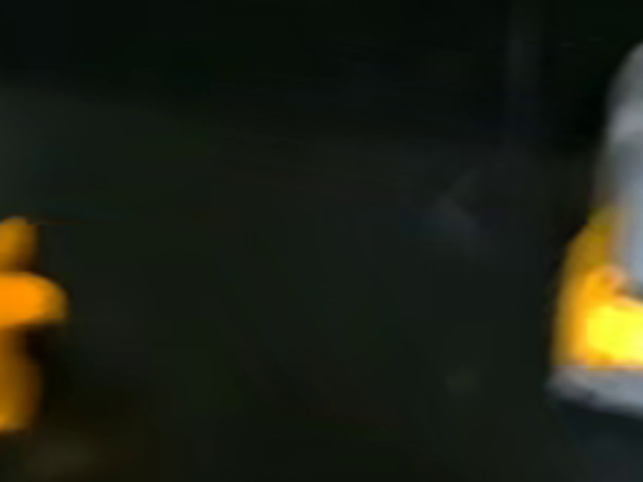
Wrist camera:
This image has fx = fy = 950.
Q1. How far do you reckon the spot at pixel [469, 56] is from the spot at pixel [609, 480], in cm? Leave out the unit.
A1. 16.2

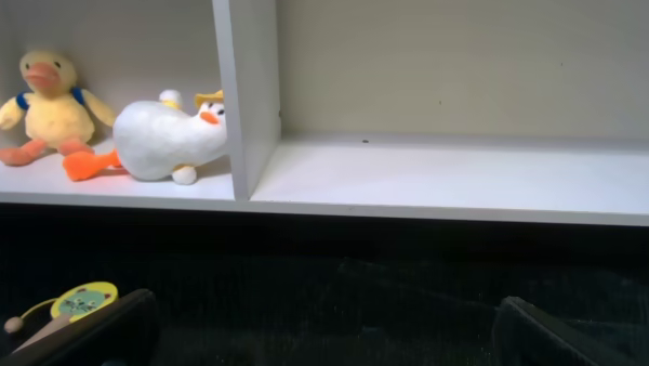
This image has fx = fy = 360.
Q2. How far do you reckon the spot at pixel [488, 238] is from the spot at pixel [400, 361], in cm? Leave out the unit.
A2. 20.7

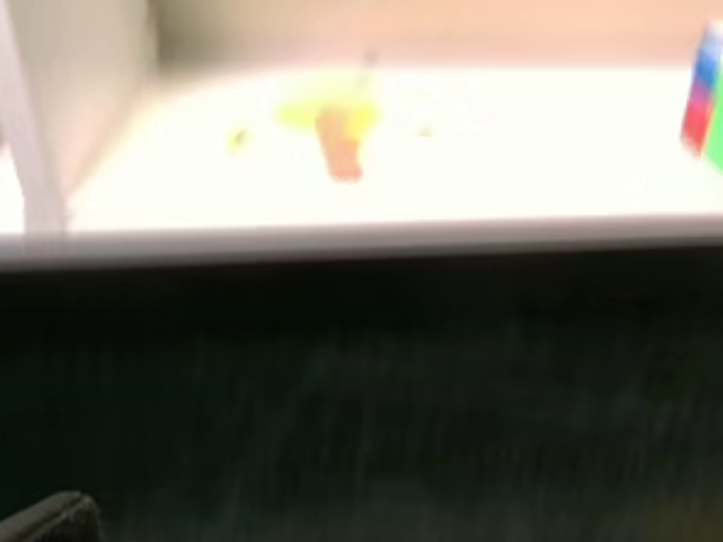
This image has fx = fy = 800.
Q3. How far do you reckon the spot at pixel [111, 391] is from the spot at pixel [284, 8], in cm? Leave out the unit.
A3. 23.7

